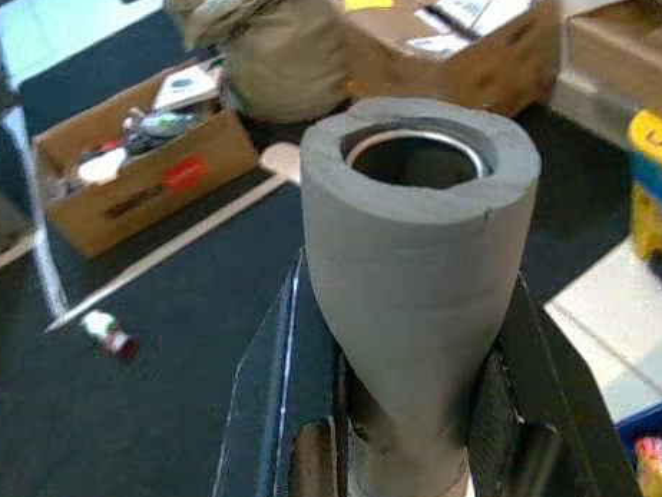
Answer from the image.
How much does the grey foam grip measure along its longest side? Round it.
Roughly 5 centimetres
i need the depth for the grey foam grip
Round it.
Roughly 6 centimetres
